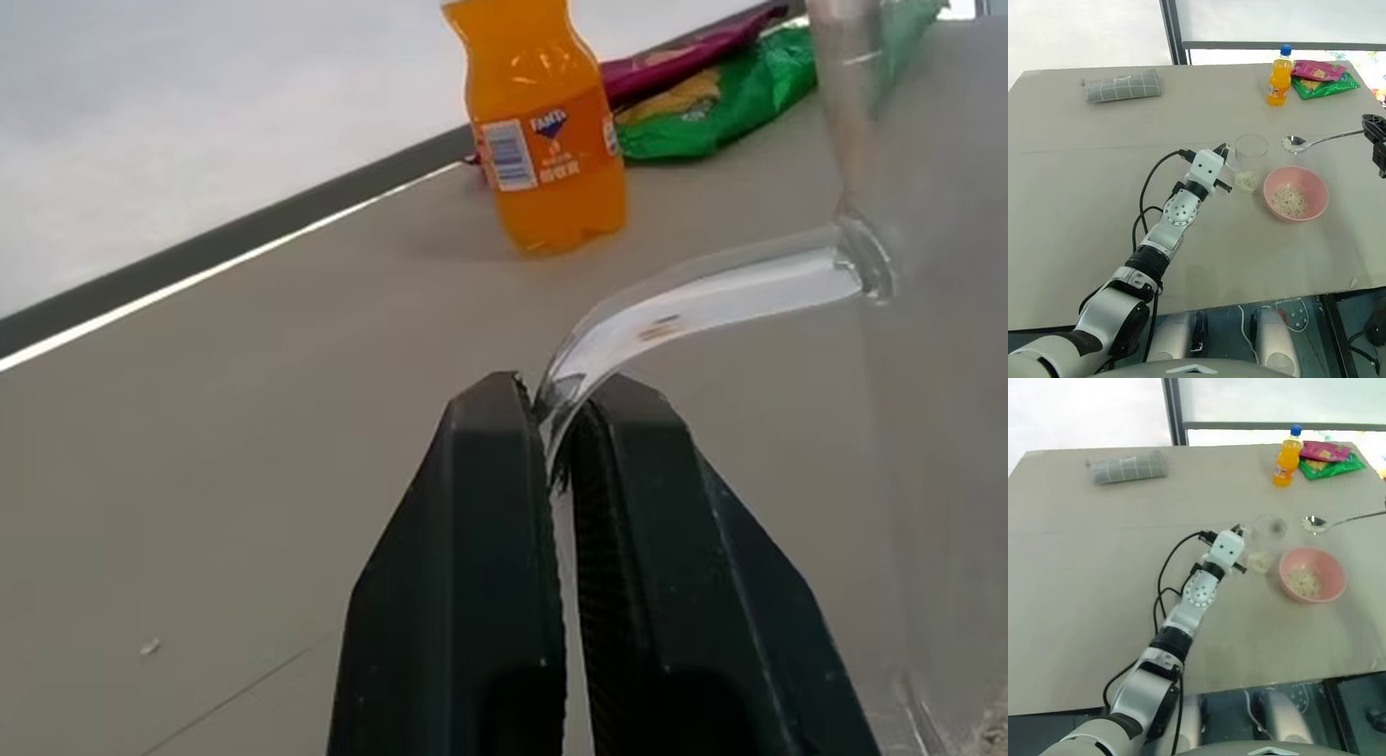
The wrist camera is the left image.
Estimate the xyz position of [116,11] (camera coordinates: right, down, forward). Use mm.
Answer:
(-288, -273, 617)

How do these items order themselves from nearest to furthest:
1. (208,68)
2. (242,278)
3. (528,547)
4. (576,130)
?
(528,547), (576,130), (242,278), (208,68)

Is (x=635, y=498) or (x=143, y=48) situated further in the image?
(x=143, y=48)

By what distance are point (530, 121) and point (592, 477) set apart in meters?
0.316

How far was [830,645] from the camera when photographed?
66 millimetres

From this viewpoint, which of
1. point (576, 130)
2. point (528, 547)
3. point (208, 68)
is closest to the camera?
point (528, 547)

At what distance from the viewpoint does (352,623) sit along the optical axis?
6.7 centimetres

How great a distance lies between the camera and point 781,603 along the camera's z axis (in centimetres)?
6.7

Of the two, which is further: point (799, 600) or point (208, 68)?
point (208, 68)

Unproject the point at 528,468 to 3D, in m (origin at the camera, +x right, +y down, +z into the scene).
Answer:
(0.002, 0.007, 0.073)

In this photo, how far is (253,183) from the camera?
0.687 meters

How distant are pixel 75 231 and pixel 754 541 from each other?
0.674 m

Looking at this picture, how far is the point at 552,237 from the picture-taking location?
0.395 metres

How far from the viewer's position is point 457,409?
3.23 inches

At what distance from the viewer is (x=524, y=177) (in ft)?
1.253

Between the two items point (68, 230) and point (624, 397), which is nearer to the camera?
point (624, 397)

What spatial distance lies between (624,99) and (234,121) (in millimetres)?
332

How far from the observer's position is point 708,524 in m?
0.070

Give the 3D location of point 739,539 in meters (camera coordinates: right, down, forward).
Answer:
(0.019, 0.013, 0.071)

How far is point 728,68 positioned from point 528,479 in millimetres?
473

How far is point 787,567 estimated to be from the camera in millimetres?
71

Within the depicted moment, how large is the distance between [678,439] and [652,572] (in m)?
0.017

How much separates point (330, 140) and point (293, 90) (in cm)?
4.9
